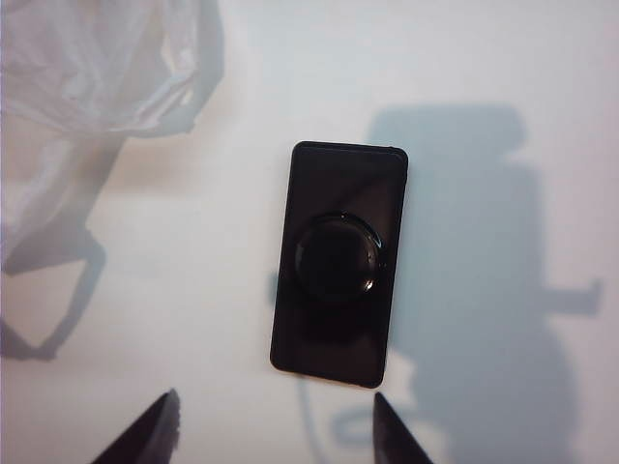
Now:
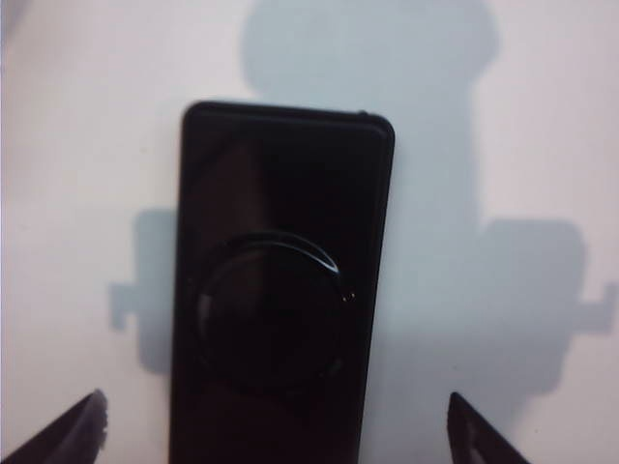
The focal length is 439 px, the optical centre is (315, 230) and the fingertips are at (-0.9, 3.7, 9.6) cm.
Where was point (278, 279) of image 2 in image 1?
[339, 238]
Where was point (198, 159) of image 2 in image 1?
[300, 172]
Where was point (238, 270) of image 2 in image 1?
[318, 232]
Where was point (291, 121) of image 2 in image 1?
[351, 151]
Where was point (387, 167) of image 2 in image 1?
[403, 176]
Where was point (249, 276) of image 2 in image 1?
[323, 236]
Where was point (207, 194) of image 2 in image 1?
[304, 190]
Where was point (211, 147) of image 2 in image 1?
[307, 165]
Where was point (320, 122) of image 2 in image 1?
[367, 151]
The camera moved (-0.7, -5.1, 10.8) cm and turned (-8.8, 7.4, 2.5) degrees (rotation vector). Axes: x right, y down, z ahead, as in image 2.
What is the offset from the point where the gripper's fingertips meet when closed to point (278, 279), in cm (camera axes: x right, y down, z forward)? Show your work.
In image 1: (339, 238)
Lens distortion: small
With the camera's turn undone = (339, 238) rotated by (8.8, -7.4, -2.5) degrees = (281, 170)
Shift in y = 170 - 279 = -109 px
Pixels from centre = 170 - 230 = -60 px
Depth = (focal length * move down - pixels from centre * move ahead) / shift = (439 * (-5.1) - (-60) * 10.8) / (-109) = (-2238.9 - (-648)) / (-109) = -1590.9 / (-109) = 14.6 cm
Right of the camera = (x - centre x) * depth / focal length = (278 - 315) * 14.6 / 439 = -1.2 cm
Down from the camera = (y - centre y) * depth / focal length = (279 - 230) * 14.6 / 439 = 1.6 cm
From the fingertips = (right, down, depth) - fingertips = (-1.2, 1.6, 14.6) - (-0.9, 3.7, 9.6) = (-0.3, -2.1, 5.0) cm
Between the fingers? no
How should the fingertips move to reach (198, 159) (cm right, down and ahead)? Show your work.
In image 1: (300, 172)
Lens distortion: small
With the camera's turn undone = (300, 172) rotated by (8.8, -7.4, -2.5) degrees = (237, 102)
Shift in y = 102 - 159 = -57 px
Pixels from centre = 102 - 230 = -128 px
Depth = (focal length * move down - pixels from centre * move ahead) / shift = (439 * (-5.1) - (-128) * 10.8) / (-57) = (-2238.9 - (-1382.4)) / (-57) = -856.5 / (-57) = 15.0 cm
Right of the camera = (x - centre x) * depth / focal length = (198 - 315) * 15.0 / 439 = -4.0 cm
Down from the camera = (y - centre y) * depth / focal length = (159 - 230) * 15.0 / 439 = -2.4 cm
From the fingertips = (right, down, depth) - fingertips = (-4.0, -2.4, 15.0) - (-0.9, 3.7, 9.6) = (-3.1, -6.1, 5.4) cm
Between the fingers? no
